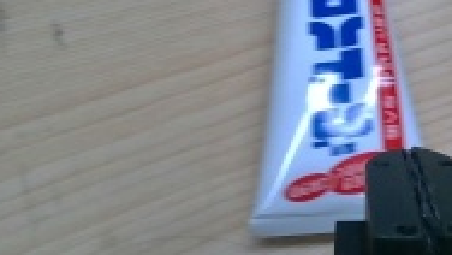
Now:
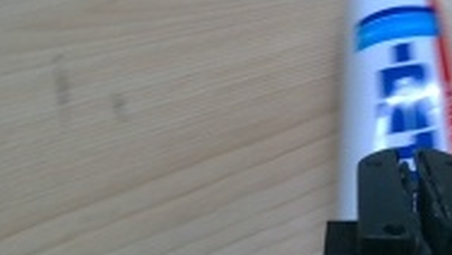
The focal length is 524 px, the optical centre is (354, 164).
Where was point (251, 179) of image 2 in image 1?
[187, 101]
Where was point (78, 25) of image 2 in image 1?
out of view
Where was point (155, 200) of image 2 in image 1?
[90, 119]
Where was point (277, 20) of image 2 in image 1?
out of view
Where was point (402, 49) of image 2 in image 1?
out of view
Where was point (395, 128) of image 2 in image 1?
[324, 45]
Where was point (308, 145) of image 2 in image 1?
[246, 72]
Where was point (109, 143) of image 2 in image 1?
[47, 67]
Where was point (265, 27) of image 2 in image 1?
out of view
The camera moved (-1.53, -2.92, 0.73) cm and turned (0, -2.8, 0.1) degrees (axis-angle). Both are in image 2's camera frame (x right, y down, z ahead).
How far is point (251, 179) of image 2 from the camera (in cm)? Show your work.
In image 1: (187, 101)
Lens distortion: small
Corrected for the turn = (187, 101) rotated by (0, 2.8, -0.1) degrees = (215, 102)
Shift in y = 102 - 179 = -77 px
Pixels from centre = 102 - 164 = -62 px
Depth = (focal length · move down - pixels from centre · move ahead) / shift = (524 · (-2.92) - (-62) · 0.73) / (-77) = (-1530.08 - (-45.26)) / (-77) = -1484.82 / (-77) = 19.3 cm
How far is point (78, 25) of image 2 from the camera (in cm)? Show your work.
In image 1: out of view, so can't triangulate
Depth by eye ≈ 23.7 cm
